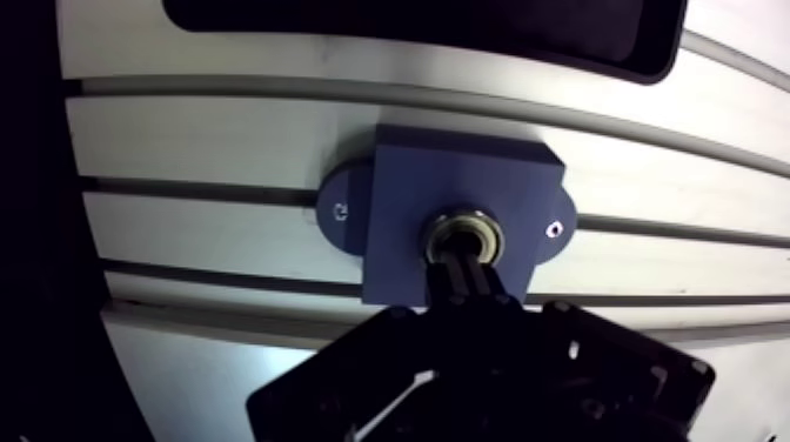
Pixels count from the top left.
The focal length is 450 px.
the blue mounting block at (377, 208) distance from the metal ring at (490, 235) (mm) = 46
